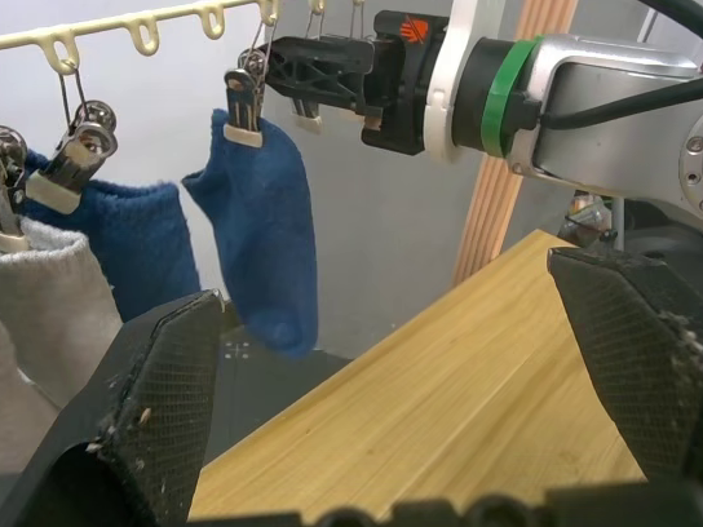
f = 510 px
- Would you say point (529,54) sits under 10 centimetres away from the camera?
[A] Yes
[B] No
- [B] No
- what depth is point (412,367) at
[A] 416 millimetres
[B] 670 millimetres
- [A] 416 millimetres
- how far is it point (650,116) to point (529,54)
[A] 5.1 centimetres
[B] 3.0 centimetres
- [A] 5.1 centimetres
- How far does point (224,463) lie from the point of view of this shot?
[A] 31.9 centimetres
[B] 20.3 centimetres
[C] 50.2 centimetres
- [A] 31.9 centimetres
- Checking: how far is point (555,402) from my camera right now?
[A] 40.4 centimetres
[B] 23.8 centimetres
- [A] 40.4 centimetres
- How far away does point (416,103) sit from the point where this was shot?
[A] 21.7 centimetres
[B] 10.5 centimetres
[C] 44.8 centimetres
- [A] 21.7 centimetres
